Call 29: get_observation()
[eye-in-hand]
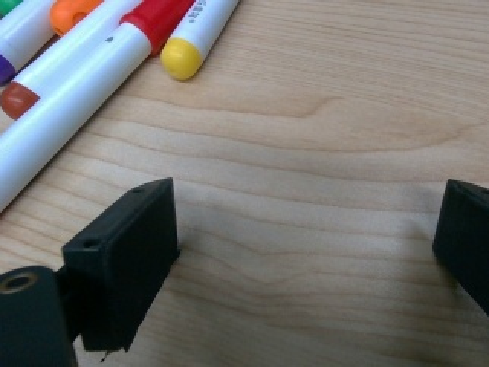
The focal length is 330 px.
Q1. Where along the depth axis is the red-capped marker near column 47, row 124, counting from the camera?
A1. 116 millimetres

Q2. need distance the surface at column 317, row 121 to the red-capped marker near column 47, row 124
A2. 93 millimetres

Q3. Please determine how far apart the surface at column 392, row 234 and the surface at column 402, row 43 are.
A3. 89 millimetres

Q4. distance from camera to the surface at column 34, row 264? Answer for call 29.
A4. 107 millimetres

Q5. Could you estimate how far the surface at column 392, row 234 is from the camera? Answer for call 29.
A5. 101 millimetres

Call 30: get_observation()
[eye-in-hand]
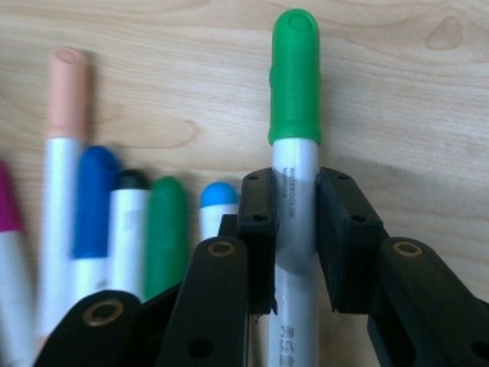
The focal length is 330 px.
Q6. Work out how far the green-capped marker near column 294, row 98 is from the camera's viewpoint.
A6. 97 millimetres

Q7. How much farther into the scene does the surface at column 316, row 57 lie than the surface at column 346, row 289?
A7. 25 millimetres

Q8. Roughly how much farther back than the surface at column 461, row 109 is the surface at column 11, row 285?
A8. 29 millimetres

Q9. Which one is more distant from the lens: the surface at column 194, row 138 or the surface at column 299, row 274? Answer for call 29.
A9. the surface at column 194, row 138

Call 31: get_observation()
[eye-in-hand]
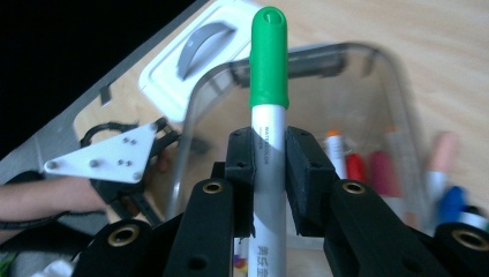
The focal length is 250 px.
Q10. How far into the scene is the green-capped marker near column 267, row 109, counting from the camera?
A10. 99 millimetres

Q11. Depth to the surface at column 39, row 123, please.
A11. 1130 millimetres

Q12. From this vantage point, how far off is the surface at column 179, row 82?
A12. 414 millimetres

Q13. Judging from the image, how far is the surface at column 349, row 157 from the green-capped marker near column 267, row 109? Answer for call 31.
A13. 195 millimetres

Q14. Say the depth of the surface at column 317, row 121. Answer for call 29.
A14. 123 millimetres

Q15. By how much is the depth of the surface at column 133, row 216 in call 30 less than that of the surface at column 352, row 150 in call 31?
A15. 148 millimetres

